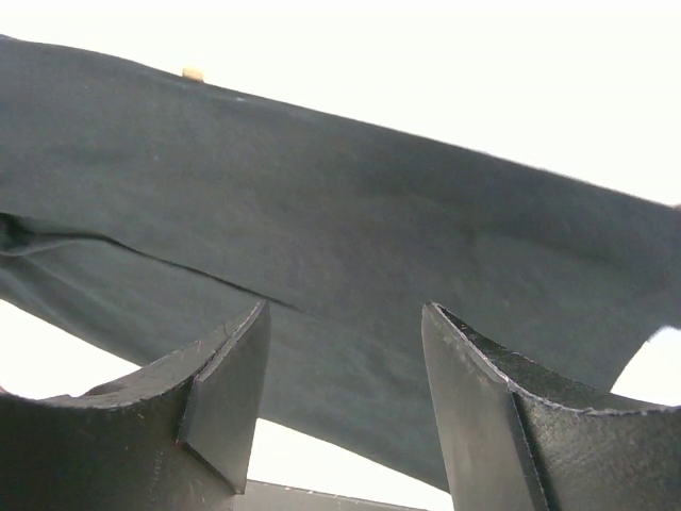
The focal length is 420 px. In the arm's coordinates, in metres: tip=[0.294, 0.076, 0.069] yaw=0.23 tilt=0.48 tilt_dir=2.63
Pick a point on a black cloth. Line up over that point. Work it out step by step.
Black cloth: pixel (168, 201)
Spot straight below the gripper: (392, 236)
Error right in the image ≈ -0.130 m
Error up in the image ≈ -0.003 m
Image right, in the arm's axes = (cos(yaw), sin(yaw)) = (cos(0.23), sin(0.23)) = (0.974, 0.228)
Image up, in the arm's axes = (-sin(yaw), cos(yaw)) = (-0.228, 0.974)
Move = error right · image right + error up · image up = -0.130 · (0.974, 0.228) + (-0.003) · (-0.228, 0.974) = (-0.126, -0.033) m
Goal = tip + move = (0.294, 0.076) + (-0.126, -0.033) = (0.168, 0.043) m
Distance to move = √((-0.126)² + (-0.033)²) = 0.130 m
Lined up to begin with (within 0.02 m)? 0.130 ≥ 0.02, so no
